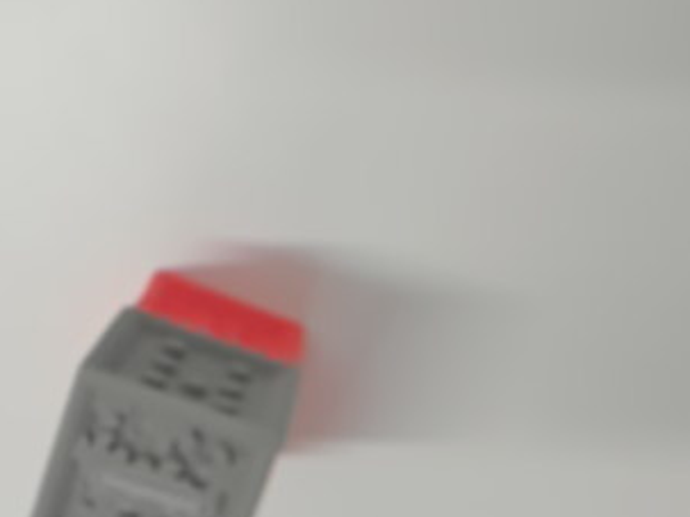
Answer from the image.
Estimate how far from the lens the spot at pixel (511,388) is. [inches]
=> 15.8 inches
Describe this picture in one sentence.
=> A grey gripper finger with a red tip reaches in from the lower left over a plain, pale surface, with a soft shadow beside it.
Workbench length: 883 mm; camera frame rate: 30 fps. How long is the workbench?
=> 883 mm
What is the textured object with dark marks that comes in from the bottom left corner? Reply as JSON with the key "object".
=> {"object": "gripper finger"}
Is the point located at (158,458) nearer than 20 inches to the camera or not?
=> yes
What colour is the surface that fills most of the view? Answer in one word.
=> White
